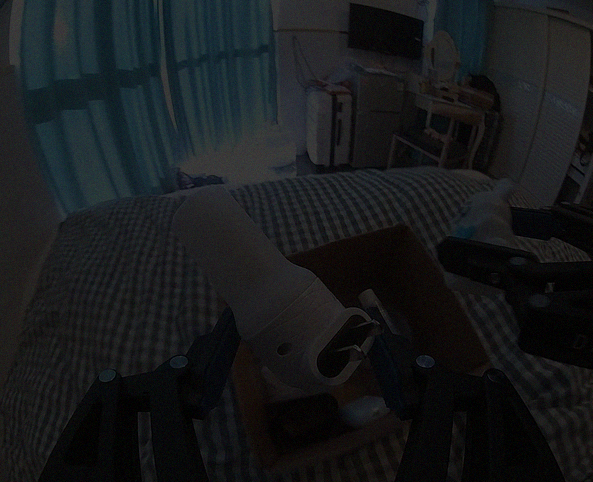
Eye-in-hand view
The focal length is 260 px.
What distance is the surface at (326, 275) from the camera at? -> 0.300 m
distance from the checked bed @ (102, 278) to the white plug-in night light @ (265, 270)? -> 0.393 m
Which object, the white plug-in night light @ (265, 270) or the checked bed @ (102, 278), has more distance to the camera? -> the checked bed
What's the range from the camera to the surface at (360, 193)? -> 0.465 m
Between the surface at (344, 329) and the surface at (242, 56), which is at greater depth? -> the surface at (242, 56)
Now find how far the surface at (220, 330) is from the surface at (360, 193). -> 0.420 m
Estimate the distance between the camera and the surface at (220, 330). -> 0.092 m
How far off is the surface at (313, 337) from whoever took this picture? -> 0.087 m
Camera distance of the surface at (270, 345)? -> 0.089 m
